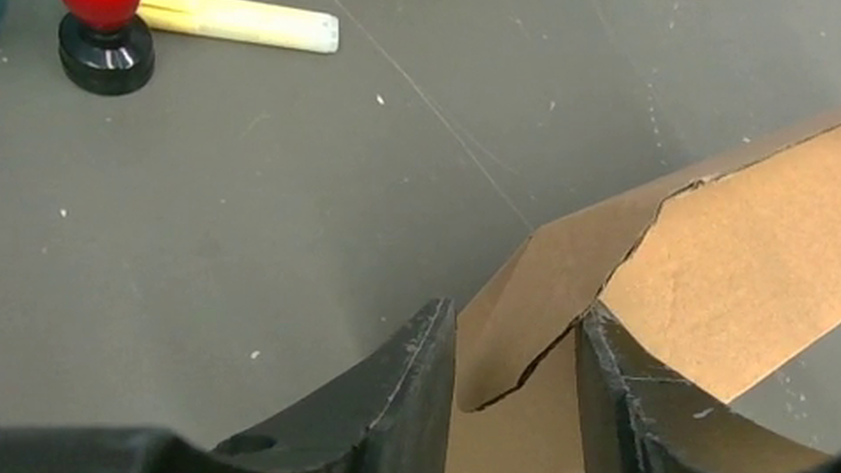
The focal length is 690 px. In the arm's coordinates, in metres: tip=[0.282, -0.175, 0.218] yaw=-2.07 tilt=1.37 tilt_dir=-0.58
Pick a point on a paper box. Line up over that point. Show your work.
Paper box: at (732, 260)
Spot straight below the gripper: (347, 458)
Error right in the picture ~ 0.073 m
Error up in the picture ~ 0.032 m
Picture right, in the arm's axes = (cos(yaw), sin(yaw)) = (cos(-2.07), sin(-2.07)) = (-0.479, -0.878)
Picture up, in the arm's axes = (-sin(yaw), cos(yaw)) = (0.878, -0.479)
Move = error right * picture right + error up * picture up = 0.073 * (-0.479, -0.878) + 0.032 * (0.878, -0.479) = (-0.007, -0.079) m
Goal = tip + move = (0.282, -0.175) + (-0.007, -0.079) = (0.275, -0.254) m
Length of the move = sqrt((-0.007)**2 + (-0.079)**2) = 0.079 m
Lined up to begin with (within 0.02 m)? 0.079 >= 0.02, so no
